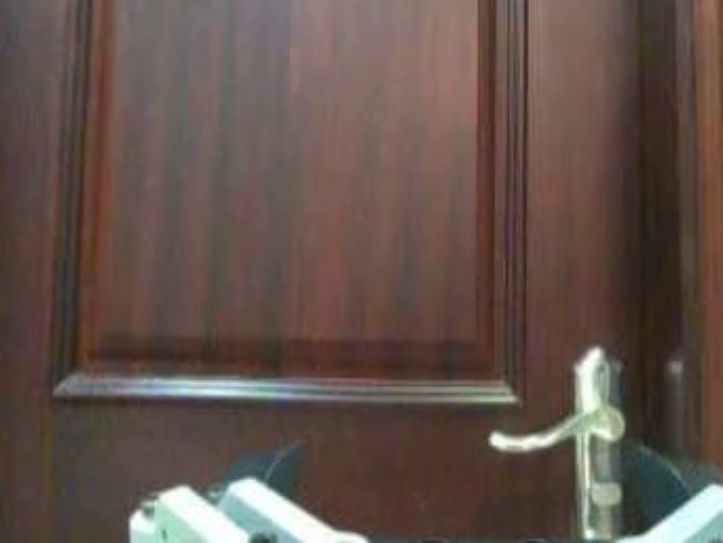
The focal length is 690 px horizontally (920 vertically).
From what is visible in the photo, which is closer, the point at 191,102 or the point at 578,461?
the point at 578,461

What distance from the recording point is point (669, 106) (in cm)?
55.9

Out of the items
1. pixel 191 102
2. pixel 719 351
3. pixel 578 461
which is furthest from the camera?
pixel 191 102

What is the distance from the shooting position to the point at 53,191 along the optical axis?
69.0cm

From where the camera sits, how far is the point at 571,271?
63.2 centimetres

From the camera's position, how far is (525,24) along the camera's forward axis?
0.651 metres

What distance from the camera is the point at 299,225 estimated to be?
66.5 cm

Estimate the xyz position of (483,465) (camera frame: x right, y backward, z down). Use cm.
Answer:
(11.3, -63.0, 13.3)

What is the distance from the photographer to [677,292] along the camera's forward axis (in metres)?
0.544

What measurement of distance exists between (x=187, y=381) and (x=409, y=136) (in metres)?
0.270

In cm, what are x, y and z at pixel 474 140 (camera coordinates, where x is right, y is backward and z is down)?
(11.0, -65.1, -9.5)

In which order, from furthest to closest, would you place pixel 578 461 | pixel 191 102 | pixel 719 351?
pixel 191 102 → pixel 578 461 → pixel 719 351

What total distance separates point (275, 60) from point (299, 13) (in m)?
0.041

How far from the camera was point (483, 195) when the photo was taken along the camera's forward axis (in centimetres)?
64.7

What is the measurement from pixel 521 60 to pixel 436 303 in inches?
7.67

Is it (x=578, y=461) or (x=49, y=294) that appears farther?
(x=49, y=294)

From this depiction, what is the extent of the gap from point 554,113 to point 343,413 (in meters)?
0.293

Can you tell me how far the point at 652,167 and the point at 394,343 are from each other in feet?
0.871

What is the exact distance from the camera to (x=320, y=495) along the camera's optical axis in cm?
64.3

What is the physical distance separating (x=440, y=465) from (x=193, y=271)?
0.886ft

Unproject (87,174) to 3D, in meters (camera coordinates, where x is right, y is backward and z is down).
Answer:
(-0.260, -0.689, -0.071)

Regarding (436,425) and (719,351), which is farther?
(436,425)

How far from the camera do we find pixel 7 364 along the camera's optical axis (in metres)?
0.683
